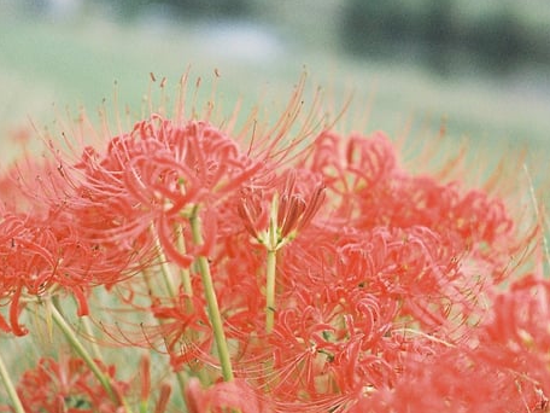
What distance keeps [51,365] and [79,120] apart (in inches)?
10.4

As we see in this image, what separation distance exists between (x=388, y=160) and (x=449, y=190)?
72mm

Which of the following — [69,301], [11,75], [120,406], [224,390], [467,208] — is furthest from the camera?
[11,75]

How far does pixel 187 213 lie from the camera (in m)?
0.79

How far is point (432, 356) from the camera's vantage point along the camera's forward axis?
79 cm

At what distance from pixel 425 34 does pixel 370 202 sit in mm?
12796

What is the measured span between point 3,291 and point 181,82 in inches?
10.5

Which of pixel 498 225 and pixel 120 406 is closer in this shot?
pixel 120 406

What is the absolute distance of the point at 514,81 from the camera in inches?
455

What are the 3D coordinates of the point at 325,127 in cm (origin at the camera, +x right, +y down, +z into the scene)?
(5, -8, 99)

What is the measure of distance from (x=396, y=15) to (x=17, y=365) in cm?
1282

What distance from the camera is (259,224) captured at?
2.77 feet

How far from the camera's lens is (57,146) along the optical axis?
0.95 m

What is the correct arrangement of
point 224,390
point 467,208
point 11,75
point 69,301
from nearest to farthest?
1. point 224,390
2. point 467,208
3. point 69,301
4. point 11,75

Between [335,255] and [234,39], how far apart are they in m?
12.1

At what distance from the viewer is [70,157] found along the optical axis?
101cm

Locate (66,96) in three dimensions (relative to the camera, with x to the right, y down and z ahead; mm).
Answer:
(-1067, -566, 4944)

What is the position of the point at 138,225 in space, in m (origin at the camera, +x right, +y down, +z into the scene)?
(-0.11, 0.02, 0.80)

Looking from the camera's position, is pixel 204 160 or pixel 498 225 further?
pixel 498 225

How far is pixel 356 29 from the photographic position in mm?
14117

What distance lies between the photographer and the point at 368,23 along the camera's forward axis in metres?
14.2

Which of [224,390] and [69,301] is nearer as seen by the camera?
[224,390]

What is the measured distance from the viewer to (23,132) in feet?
5.59
